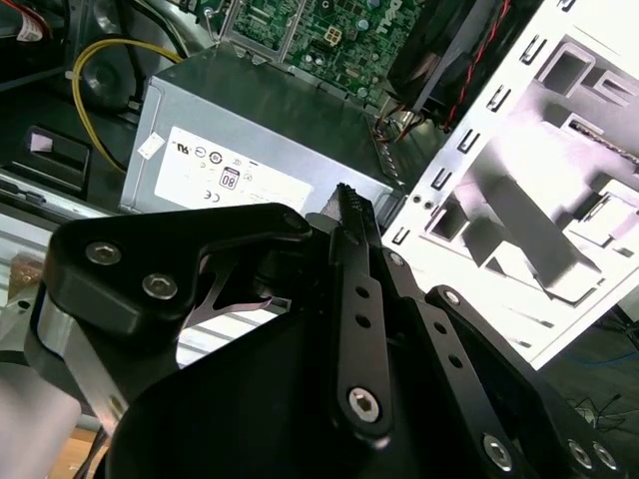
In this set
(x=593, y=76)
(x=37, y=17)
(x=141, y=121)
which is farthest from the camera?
(x=593, y=76)

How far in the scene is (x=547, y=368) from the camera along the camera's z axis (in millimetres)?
1776

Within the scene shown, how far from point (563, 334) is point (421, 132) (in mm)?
381

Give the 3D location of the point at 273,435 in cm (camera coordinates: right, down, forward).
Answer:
(-0.7, 3.2, 6.2)

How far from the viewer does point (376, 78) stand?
309 millimetres

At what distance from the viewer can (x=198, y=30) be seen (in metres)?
0.309

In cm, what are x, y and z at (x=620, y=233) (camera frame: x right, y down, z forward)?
(31.0, -0.3, 40.2)

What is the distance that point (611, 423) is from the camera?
202.7 centimetres

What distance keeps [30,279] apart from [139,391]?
0.477m

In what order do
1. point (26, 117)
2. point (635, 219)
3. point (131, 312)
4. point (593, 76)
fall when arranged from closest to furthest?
point (131, 312)
point (26, 117)
point (593, 76)
point (635, 219)

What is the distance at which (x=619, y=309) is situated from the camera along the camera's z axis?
1.266 meters

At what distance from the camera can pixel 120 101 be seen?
0.339 meters

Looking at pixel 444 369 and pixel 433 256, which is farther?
pixel 433 256

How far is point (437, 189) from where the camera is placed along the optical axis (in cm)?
19.9

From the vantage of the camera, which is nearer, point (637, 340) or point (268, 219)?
point (268, 219)

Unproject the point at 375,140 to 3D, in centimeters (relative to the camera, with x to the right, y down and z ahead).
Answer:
(3.9, -6.6, 27.1)

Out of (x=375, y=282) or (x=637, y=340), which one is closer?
(x=375, y=282)

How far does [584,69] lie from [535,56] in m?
0.167

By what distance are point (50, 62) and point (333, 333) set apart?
1.100ft

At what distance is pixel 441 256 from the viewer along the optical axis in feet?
1.419

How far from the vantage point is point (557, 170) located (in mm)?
369

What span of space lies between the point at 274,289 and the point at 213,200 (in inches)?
4.74

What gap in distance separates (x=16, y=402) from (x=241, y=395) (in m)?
0.431
